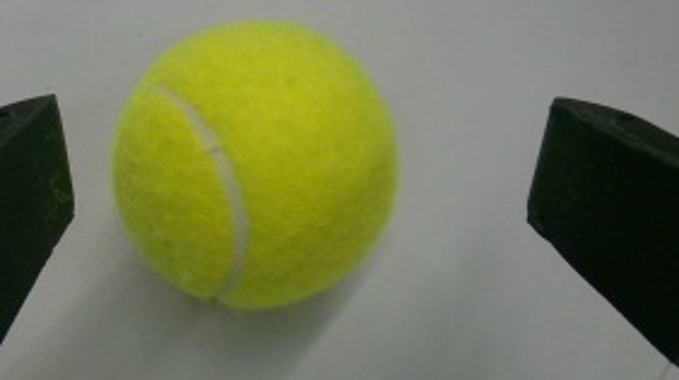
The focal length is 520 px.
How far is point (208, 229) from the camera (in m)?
0.10
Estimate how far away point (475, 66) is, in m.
0.19
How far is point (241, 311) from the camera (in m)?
0.14
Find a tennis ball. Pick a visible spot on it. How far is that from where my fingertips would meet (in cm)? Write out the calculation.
Where the fingertips would meet: at (289, 143), depth ≈ 10.8 cm
Tennis ball: at (254, 169), depth ≈ 9.4 cm
Ahead = object depth − fingertip depth = 9.4 − 10.8 = -1.4 cm
Right of the fingertips ≈ -0.7 cm
Down from the fingertips ≈ 0.5 cm
Total distance = √(ahead² + right² + down²) = √((-1.4)² + (-0.7)² + 0.5²) = 1.6 cm
